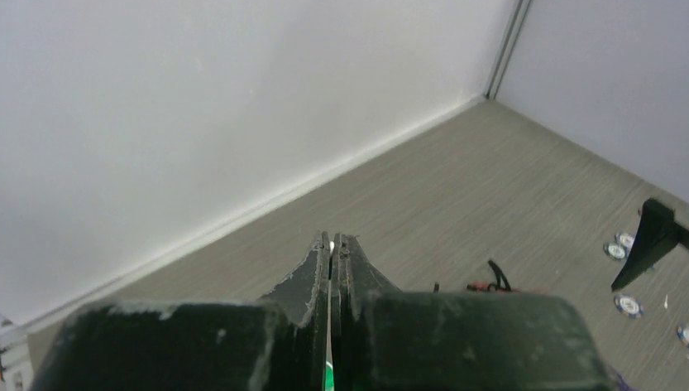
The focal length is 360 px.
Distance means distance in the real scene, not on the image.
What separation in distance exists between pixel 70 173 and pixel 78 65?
14.5 cm

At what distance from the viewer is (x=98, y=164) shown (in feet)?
1.55

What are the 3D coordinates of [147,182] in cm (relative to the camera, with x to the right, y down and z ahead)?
(-29.5, -1.9, 53.2)

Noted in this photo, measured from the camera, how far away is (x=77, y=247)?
52.2cm

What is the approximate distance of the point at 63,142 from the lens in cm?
43.2

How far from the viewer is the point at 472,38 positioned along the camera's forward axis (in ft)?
2.74

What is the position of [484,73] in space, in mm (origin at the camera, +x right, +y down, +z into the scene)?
(377, -330, 963)

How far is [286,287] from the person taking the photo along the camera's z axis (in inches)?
3.46

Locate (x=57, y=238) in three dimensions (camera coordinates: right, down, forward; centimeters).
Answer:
(-40.4, 6.0, 49.6)

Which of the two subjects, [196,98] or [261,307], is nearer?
[261,307]

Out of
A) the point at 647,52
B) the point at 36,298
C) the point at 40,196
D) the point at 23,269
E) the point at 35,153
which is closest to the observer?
the point at 35,153

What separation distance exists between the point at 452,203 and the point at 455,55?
1.191 ft

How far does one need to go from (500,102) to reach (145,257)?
3.048 feet

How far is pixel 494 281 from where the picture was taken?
0.60 m

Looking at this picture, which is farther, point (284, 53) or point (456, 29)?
point (456, 29)

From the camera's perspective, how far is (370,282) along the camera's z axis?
91 mm

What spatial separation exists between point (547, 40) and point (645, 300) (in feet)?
2.01

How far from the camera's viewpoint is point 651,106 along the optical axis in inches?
29.51

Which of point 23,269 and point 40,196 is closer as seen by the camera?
point 40,196

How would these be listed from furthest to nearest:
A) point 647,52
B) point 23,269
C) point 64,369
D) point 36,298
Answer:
point 647,52
point 36,298
point 23,269
point 64,369

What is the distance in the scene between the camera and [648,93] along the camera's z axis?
744 mm

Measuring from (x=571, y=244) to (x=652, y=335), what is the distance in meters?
0.17

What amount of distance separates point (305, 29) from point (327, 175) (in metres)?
0.30
